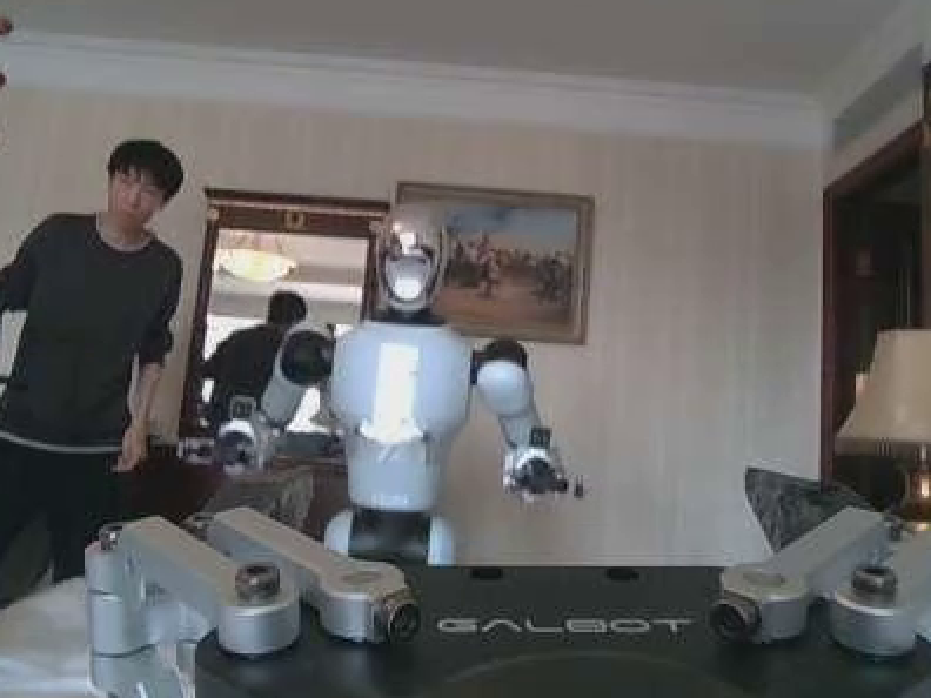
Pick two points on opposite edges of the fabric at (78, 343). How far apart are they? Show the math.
Real span: about 54.0 cm
Opposite edges: (62, 445), (96, 232)
Span in pixels = sqrt((96 - 62)^2 + (445 - 232)^2) = 216 px
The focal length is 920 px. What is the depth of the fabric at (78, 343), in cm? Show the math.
Depth = focal length * real span / span in pixels = 920 * 54.0 / 216 = 230.0 cm
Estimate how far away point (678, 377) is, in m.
3.703
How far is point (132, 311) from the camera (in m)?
2.359
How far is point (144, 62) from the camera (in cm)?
387.9
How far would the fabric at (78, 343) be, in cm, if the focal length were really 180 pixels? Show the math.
Depth = focal length * real span / span in pixels = 180 * 54.0 / 216 = 45.0 cm
